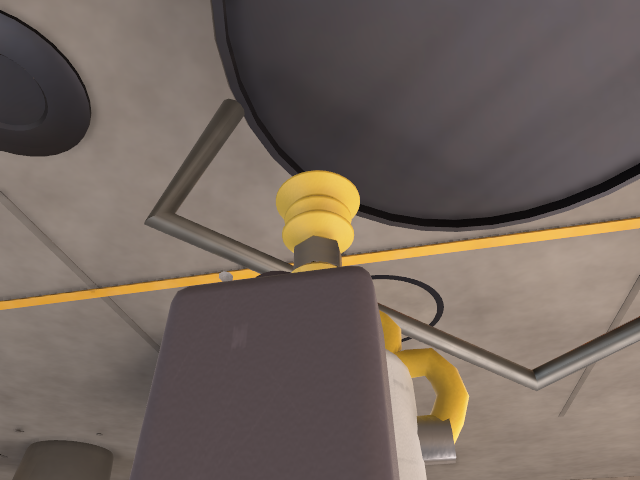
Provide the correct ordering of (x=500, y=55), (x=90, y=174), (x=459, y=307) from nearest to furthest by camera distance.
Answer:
(x=500, y=55) < (x=90, y=174) < (x=459, y=307)

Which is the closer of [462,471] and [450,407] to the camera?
[450,407]

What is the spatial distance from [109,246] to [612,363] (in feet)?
4.234

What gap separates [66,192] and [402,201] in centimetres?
58.1

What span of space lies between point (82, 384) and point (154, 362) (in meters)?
0.283

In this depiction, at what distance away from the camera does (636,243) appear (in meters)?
0.844

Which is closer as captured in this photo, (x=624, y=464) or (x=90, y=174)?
(x=90, y=174)

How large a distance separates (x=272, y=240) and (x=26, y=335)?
707 mm

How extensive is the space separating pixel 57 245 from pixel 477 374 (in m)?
1.094

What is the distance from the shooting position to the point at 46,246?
0.835 meters

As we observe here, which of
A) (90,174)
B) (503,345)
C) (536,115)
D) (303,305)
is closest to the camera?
(303,305)

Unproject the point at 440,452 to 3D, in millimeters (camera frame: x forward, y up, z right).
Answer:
(84, -39, 22)

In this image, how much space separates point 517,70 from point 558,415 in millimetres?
1579

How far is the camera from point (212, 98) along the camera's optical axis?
0.603 meters

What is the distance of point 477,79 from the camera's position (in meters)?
0.318

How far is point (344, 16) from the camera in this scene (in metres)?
0.284

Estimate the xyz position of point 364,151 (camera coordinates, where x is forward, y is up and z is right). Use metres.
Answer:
(0.365, 0.071, 0.036)

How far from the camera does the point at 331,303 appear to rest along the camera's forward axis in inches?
2.49

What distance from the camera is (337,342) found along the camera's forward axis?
5.9cm

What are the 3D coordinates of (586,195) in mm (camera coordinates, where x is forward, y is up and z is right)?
(397, 39, 232)

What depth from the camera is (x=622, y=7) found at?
11.07 inches

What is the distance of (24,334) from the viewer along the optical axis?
108.6cm

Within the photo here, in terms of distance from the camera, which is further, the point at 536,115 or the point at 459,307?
the point at 459,307
